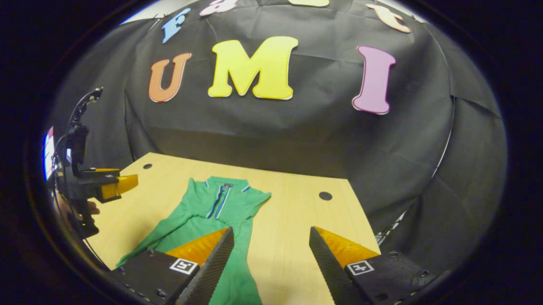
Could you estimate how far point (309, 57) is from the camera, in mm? About 442 millimeters.
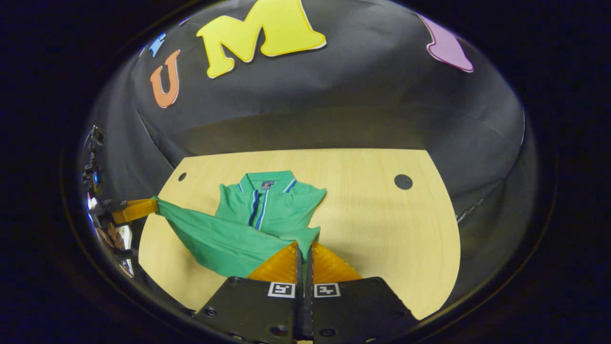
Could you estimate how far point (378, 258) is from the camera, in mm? About 232 millimeters.
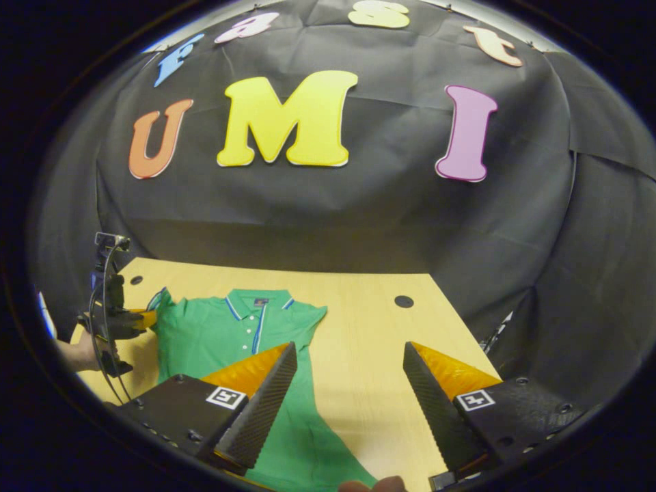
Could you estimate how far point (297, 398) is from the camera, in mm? About 266 millimeters.
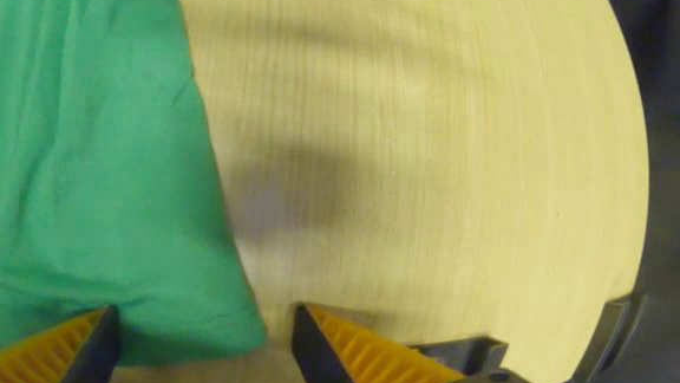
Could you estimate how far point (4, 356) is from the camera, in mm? About 67 millimeters.
